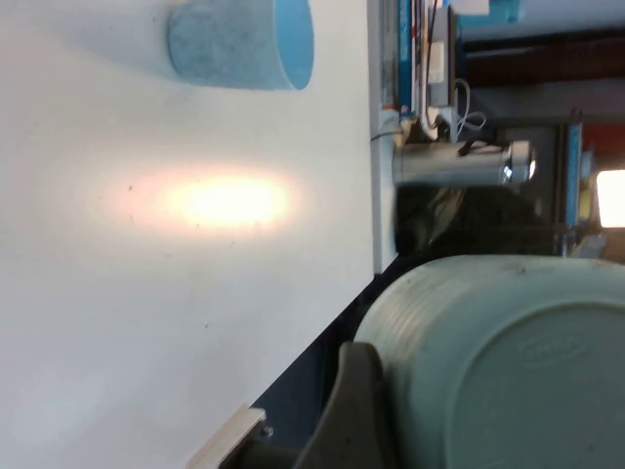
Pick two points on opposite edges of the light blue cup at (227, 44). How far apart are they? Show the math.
Real size ≈ 10.8 cm
Endpoints: (169, 44), (313, 44)
Apparent size = 313 − 169 = 144 px
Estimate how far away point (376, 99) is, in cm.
101.3
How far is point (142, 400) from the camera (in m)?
0.399
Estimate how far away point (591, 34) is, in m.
2.402
